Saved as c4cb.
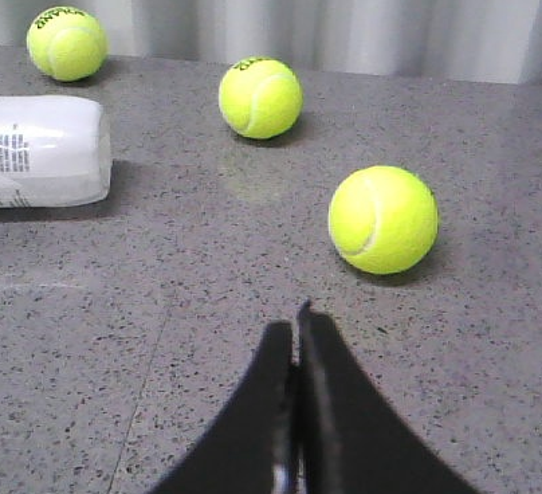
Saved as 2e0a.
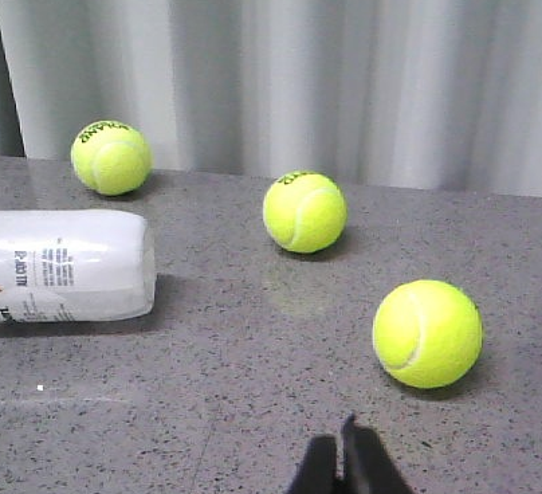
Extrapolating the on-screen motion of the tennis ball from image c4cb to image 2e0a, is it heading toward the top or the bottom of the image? the bottom
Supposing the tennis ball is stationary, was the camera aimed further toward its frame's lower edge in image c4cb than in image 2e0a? yes
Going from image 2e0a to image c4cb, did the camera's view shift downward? yes
